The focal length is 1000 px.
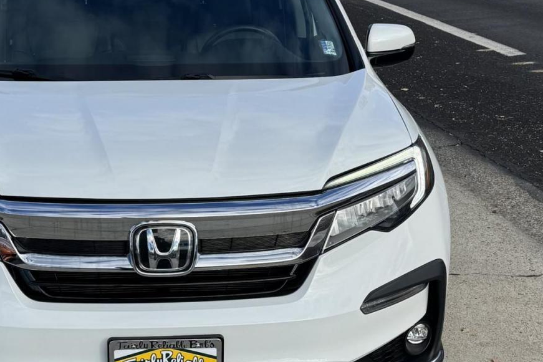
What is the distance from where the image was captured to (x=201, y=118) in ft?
11.1

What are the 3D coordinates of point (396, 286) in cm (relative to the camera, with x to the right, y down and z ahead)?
(38, 32, 307)

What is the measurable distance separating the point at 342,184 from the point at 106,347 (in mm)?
874

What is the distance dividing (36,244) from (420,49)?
1113 centimetres

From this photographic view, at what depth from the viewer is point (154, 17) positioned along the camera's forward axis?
14.2 feet

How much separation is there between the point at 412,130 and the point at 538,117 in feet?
18.6

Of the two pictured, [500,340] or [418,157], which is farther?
[500,340]

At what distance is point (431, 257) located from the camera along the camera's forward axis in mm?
3184

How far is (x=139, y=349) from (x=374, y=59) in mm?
2340

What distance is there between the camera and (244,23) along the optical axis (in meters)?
4.37

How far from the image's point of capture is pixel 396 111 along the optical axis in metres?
3.64

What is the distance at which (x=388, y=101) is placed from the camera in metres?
3.75

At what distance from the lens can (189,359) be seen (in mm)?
2857

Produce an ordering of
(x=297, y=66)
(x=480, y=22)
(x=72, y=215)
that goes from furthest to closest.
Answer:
(x=480, y=22)
(x=297, y=66)
(x=72, y=215)

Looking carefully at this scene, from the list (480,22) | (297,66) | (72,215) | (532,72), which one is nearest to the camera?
(72,215)

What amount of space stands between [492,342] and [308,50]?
150 cm

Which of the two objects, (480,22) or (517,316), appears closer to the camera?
(517,316)

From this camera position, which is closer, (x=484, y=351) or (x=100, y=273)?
(x=100, y=273)

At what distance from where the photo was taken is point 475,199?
6651mm

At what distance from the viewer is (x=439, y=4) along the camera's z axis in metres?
19.4

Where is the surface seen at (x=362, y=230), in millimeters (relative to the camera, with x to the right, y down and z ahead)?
(278, 154, 3080)

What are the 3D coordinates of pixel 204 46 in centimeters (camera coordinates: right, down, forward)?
(-28, -57, 420)

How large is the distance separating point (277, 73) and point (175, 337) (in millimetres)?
1520
